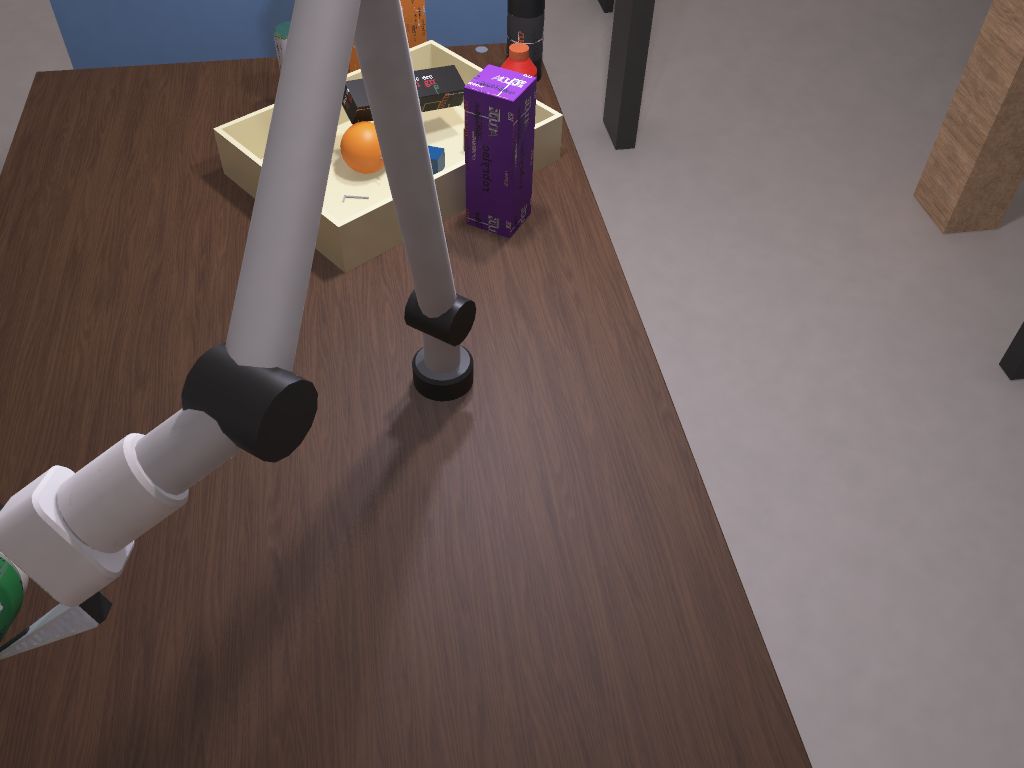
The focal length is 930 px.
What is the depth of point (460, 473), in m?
1.001
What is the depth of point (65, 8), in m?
1.711
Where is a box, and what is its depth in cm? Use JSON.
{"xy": [499, 149], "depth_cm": 118.1}
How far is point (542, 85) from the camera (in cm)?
155.7
